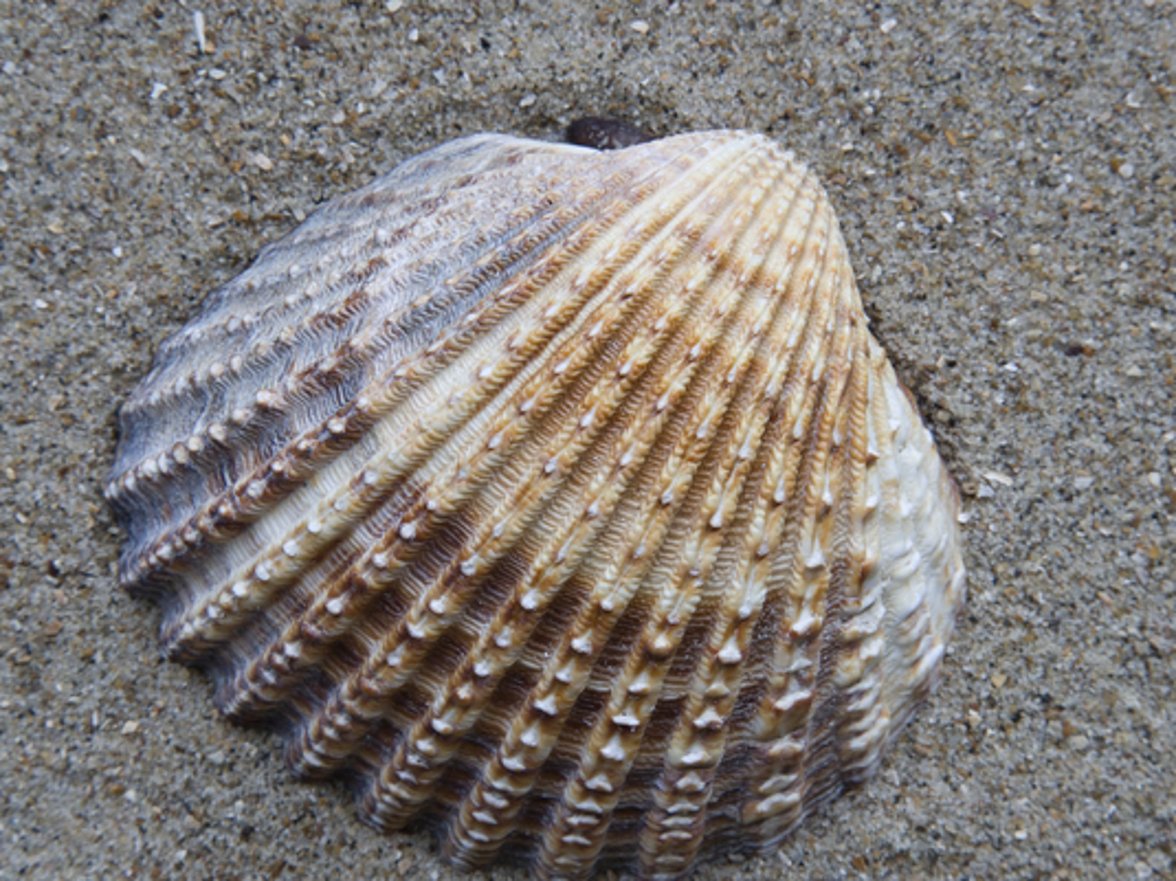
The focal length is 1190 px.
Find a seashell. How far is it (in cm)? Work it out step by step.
Pixel: (550, 502)
Edges: (128, 409), (959, 594)
Size in pixels = √((959 − 128)² + (594 − 409)²) = 851 px
Actual size ≈ 5.7 cm
Depth = focal length × actual size ÷ size in pixels = 1190 × 5.7 ÷ 851 = 8.0 cm
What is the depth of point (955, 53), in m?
0.096
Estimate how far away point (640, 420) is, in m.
0.074
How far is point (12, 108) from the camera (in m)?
0.092
